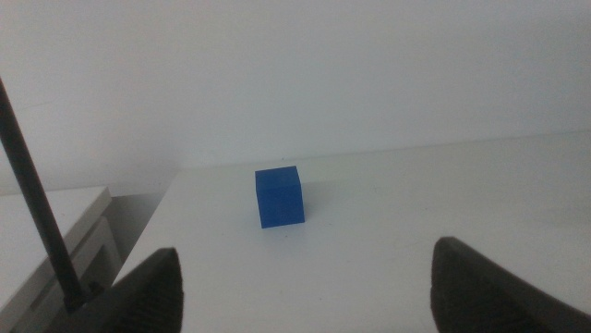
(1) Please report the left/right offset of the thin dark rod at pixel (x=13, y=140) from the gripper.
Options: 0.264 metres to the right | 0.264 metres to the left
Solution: 0.264 metres to the left
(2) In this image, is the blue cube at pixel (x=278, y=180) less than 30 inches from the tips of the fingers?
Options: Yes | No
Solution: Yes
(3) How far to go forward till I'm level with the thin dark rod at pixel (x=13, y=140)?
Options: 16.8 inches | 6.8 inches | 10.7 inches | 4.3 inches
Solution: 10.7 inches
